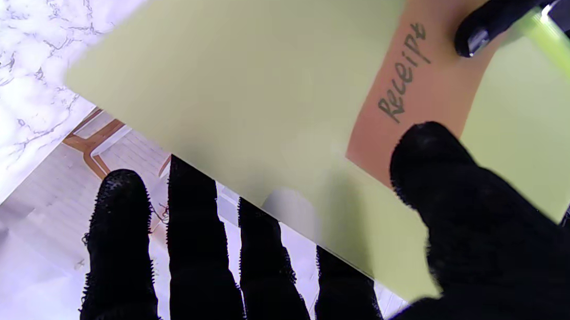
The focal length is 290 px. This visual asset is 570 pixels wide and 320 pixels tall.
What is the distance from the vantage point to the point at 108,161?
0.553m

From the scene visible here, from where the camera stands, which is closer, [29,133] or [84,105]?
[29,133]

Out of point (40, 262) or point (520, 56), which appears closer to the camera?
point (520, 56)

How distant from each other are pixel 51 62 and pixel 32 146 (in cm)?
13.5

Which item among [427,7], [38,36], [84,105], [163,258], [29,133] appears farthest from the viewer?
[163,258]

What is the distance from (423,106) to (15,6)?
0.299 meters

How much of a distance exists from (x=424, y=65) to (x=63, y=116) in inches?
16.22

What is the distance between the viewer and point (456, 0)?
0.651 ft

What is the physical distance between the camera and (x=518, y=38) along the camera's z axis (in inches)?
8.17

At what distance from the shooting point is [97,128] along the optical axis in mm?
549

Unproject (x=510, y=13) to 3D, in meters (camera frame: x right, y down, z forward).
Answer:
(0.136, -0.089, 0.176)

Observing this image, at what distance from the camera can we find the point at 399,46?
18.9 cm

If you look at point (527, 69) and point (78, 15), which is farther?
point (78, 15)

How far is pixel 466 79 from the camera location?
0.195 metres

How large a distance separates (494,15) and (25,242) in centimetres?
63.1

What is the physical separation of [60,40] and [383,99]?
300 millimetres

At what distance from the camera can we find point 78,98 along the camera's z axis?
36.0 cm

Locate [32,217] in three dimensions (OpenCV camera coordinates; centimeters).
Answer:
(-41.3, 9.4, 44.7)

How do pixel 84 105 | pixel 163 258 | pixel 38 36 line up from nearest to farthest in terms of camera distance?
pixel 38 36 → pixel 84 105 → pixel 163 258

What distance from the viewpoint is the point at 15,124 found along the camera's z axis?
0.286 m

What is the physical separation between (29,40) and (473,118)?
13.87 inches

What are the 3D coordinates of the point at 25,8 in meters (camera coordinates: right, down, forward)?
(-0.200, -0.118, 0.209)

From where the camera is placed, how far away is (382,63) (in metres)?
0.189
